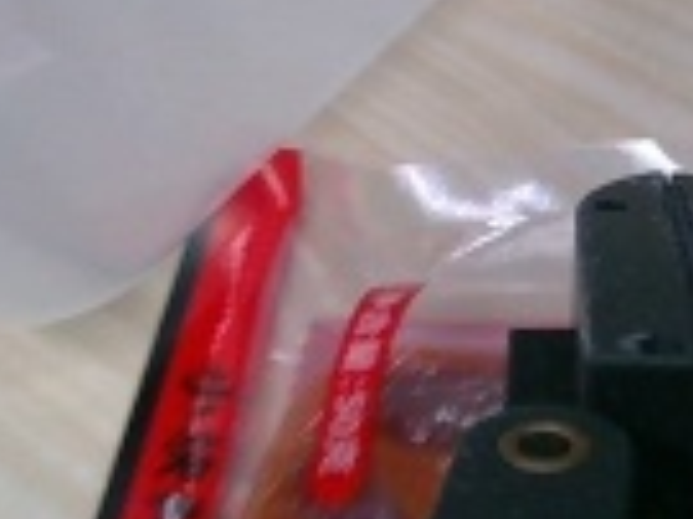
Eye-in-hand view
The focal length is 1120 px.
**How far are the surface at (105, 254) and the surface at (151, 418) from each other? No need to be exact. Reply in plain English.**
They're about 1 in apart.

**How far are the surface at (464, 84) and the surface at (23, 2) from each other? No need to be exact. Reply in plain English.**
They're about 3 in apart.

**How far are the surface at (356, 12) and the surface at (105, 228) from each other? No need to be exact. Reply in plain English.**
They're about 2 in apart.

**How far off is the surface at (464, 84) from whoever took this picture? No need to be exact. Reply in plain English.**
I'd say 7 in.

